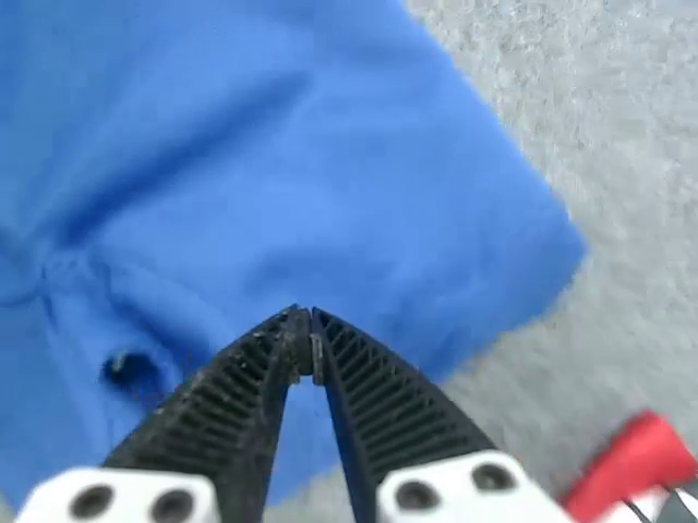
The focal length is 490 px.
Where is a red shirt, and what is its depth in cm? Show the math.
Location: (638, 463)
Endpoints: (569, 489), (681, 439)
Size in the image = √((681 − 569)² + (489 − 439)²) = 123 px
Real size ≈ 5.7 cm
Depth = focal length × real size ÷ size in the image = 490 × 5.7 ÷ 123 = 22.7 cm
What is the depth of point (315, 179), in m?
0.191
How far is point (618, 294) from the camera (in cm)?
22.9
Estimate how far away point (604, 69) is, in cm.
21.8
